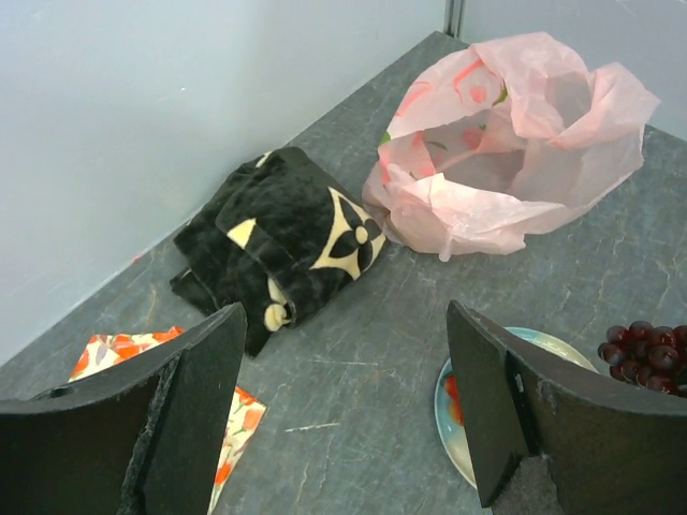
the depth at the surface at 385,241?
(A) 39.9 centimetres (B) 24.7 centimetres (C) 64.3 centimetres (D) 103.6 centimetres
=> C
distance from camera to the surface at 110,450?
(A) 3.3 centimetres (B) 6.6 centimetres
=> B
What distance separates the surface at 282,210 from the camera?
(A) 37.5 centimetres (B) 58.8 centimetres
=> B
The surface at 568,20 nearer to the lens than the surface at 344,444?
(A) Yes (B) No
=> B
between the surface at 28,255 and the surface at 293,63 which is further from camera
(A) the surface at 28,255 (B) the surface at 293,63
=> B
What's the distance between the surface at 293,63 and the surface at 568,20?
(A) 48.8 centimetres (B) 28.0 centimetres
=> A
